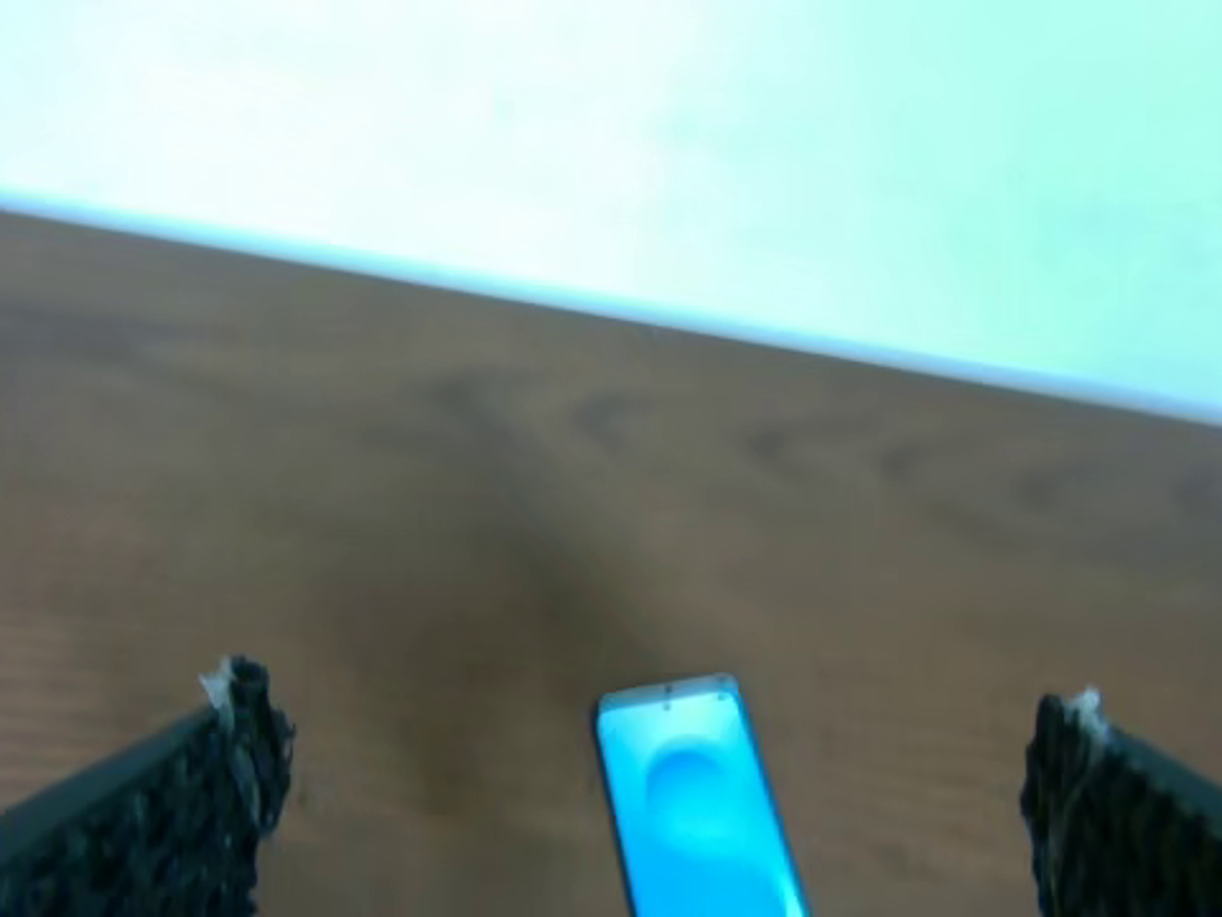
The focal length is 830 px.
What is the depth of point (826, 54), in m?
0.443
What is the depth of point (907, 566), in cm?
49.9
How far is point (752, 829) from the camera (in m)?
0.372
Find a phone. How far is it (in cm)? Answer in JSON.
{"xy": [688, 788], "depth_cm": 37.7}
